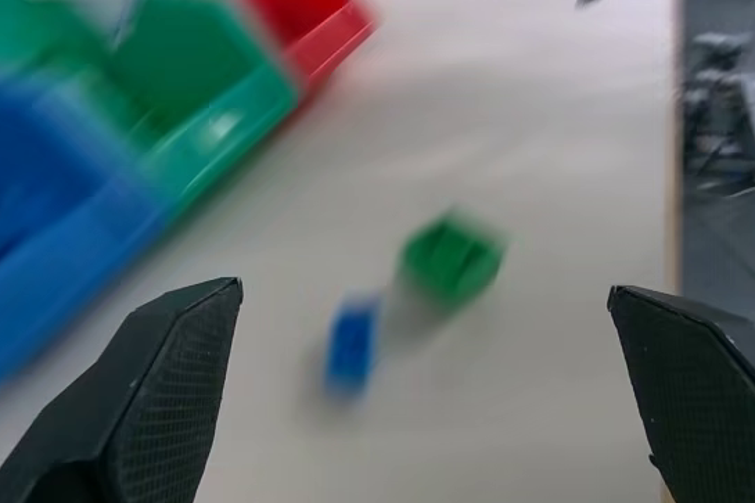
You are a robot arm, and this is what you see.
how wide would u say the small blue block is
Give it in metres.
Answer: 0.015 meters.
how wide would u say the small green studded plastic brick is
Give it in metres.
Answer: 0.036 meters.
Checking: how far is the small green studded plastic brick from my camera right now in metres?
Answer: 0.218 meters.
So how far away from us is the small blue block in this picture in metres?
Answer: 0.194 meters.
